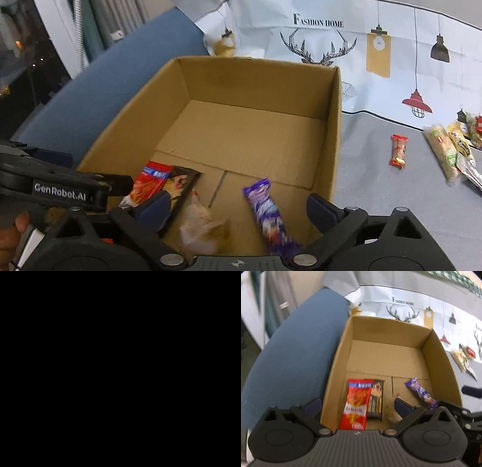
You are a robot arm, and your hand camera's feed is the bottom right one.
| the dark packet at pixel (376, 400) real width | 3.1 cm |
| the blue cushion at pixel (293, 349) depth | 19.8 cm |
| the red snack packet at pixel (356, 404) range from camera | 24.9 cm |
